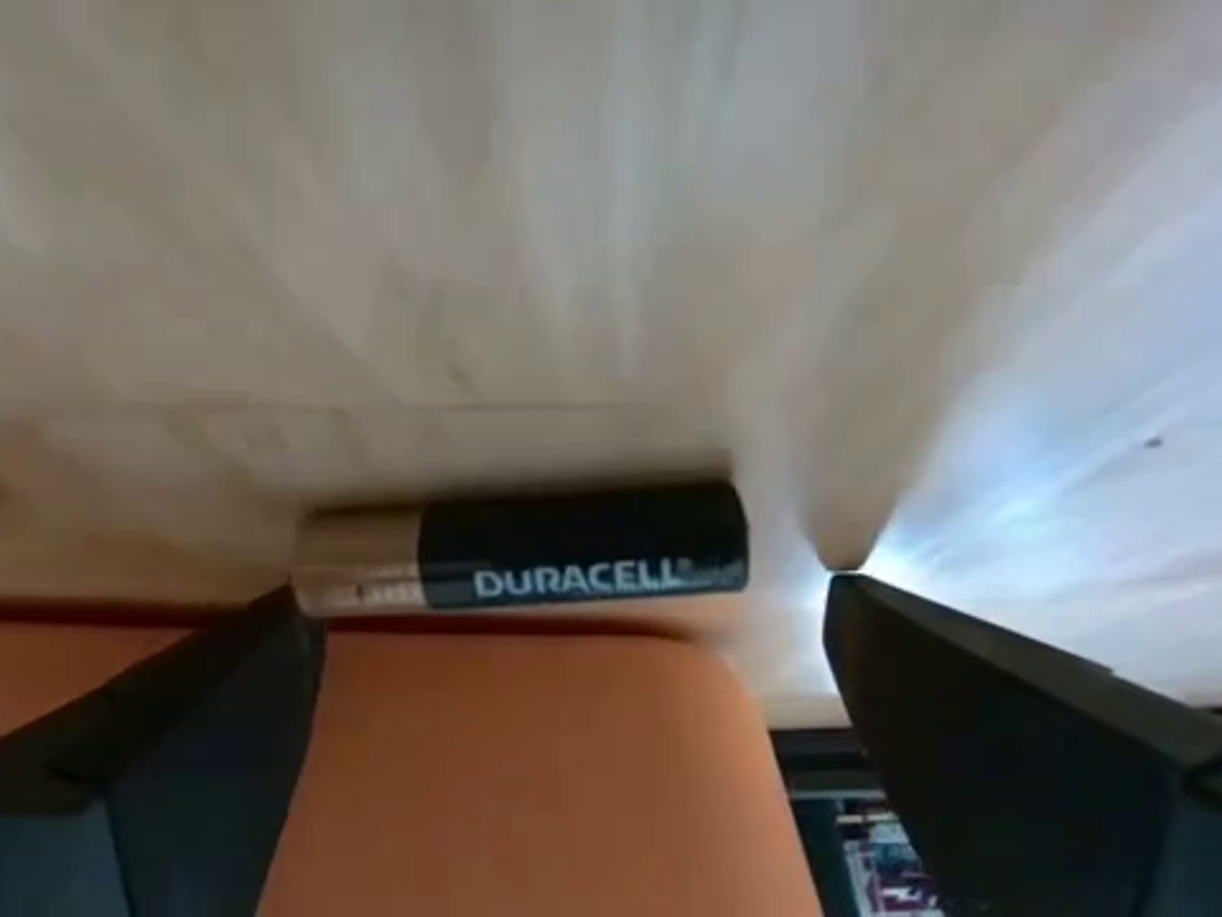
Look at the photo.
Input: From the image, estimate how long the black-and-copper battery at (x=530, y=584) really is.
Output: About 4.8 cm, I think.
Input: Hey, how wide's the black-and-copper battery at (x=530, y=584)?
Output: roughly 1.1 cm
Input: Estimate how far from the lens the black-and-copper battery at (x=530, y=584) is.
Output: 8.6 cm, roughly.
